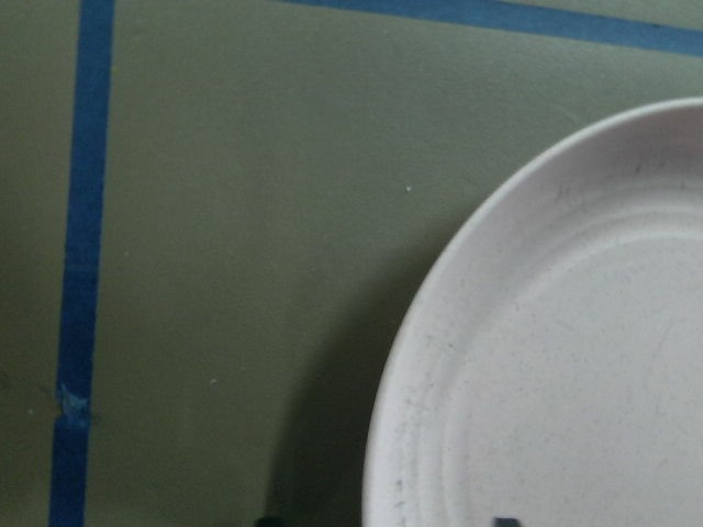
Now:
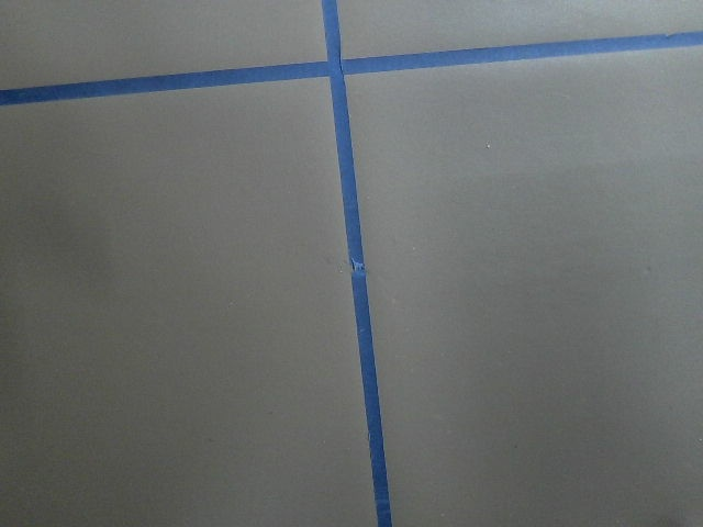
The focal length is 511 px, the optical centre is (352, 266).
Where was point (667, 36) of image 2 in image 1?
out of view
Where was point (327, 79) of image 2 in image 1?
out of view
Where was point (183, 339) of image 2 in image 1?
out of view
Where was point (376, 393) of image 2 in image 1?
out of view
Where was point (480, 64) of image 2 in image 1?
[416, 23]
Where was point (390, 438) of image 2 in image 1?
out of view
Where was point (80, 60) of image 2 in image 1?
out of view
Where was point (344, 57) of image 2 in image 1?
out of view
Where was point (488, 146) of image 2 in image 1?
[408, 188]
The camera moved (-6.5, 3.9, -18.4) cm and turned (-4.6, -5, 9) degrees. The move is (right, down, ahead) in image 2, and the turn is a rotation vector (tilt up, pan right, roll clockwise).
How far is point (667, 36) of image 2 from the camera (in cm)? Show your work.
Match in image 1: out of view, so can't triangulate
Estimated depth ≈ 35.3 cm
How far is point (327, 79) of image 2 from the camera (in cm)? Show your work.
Match in image 1: out of view, so can't triangulate
Estimated depth ≈ 33.8 cm
